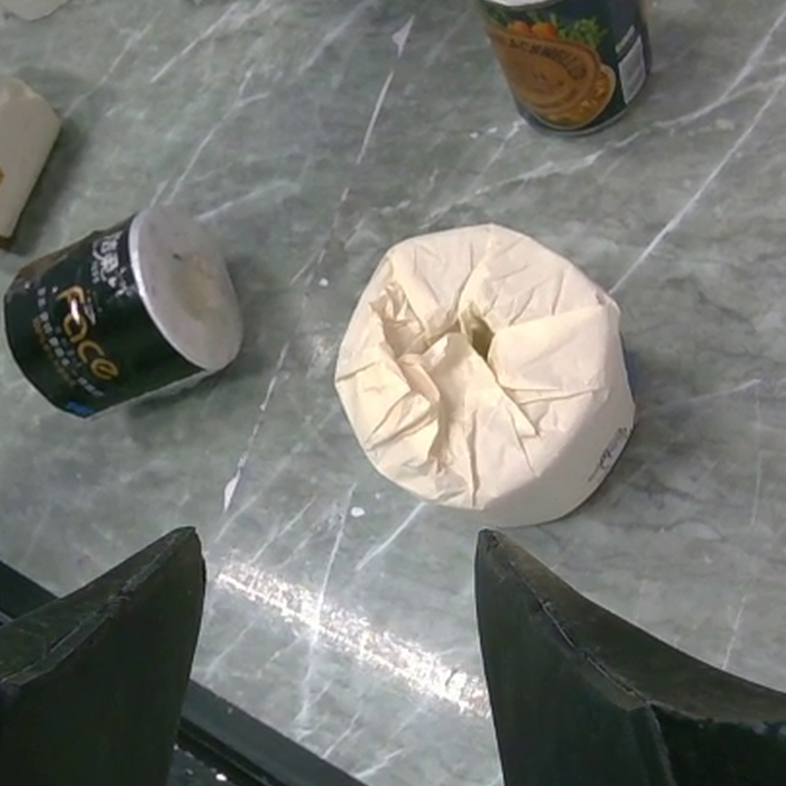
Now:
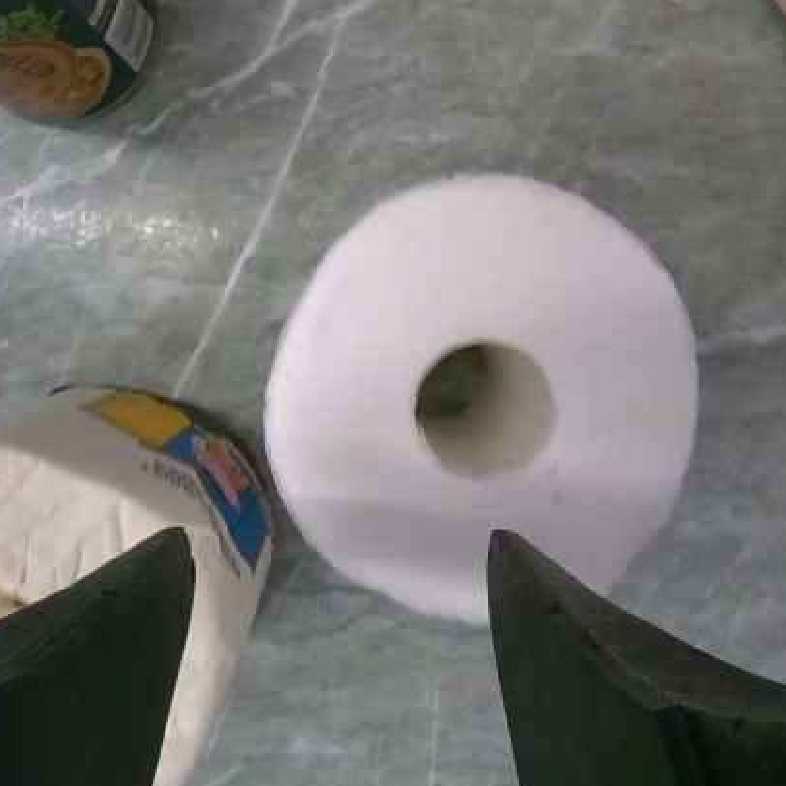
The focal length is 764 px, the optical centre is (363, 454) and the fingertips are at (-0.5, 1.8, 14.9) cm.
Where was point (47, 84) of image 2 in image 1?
[574, 87]
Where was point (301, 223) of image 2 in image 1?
[715, 212]
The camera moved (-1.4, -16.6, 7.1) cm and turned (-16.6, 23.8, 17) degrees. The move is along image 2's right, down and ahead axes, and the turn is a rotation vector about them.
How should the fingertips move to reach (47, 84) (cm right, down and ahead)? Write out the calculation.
Match in image 1: (574, 87)
Lens distortion: small
Without the rotation = (574, 87) rotated by (16.6, -23.8, -17) degrees = (82, -249)
Shift in y = -249 - 84 = -333 px
Pixels from centre = -249 - 454 = -703 px
Depth = (focal length · move down - pixels from centre · move ahead) / shift = (764 · (-16.6) - (-703) · 7.1) / (-333) = (-12682.4 - (-4991.3)) / (-333) = -7691.1 / (-333) = 23.1 cm
Right of the camera ≈ -9.7 cm
Down from the camera ≈ -11.4 cm
From the fingertips = (right, down, depth) - fingertips = (-9.7, -11.4, 23.1) - (-0.5, 1.8, 14.9) = (-9.2, -13.2, 8.2) cm
Between the fingers? no
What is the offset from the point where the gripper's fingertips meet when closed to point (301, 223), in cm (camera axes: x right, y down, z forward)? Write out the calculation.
Match in image 1: (715, 212)
Lens distortion: small
Without the rotation = (715, 212) rotated by (16.6, -23.8, -17) degrees = (280, -87)
Shift in y = -87 - 223 = -310 px
Pixels from centre = -87 - 454 = -541 px
Depth = (focal length · move down - pixels from centre · move ahead) / shift = (764 · (-16.6) - (-541) · 7.1) / (-310) = (-12682.4 - (-3841.1)) / (-310) = -8841.3 / (-310) = 28.5 cm
Right of the camera = (x - centre x) · depth / focal length = (301 - 363) · 28.5 / 764 = -2.3 cm
Down from the camera = (y - centre y) · depth / focal length = (223 - 454) · 28.5 / 764 = -8.6 cm
From the fingertips = (right, down, depth) - fingertips = (-2.3, -8.6, 28.5) - (-0.5, 1.8, 14.9) = (-1.8, -10.4, 13.6) cm
Between the fingers? no
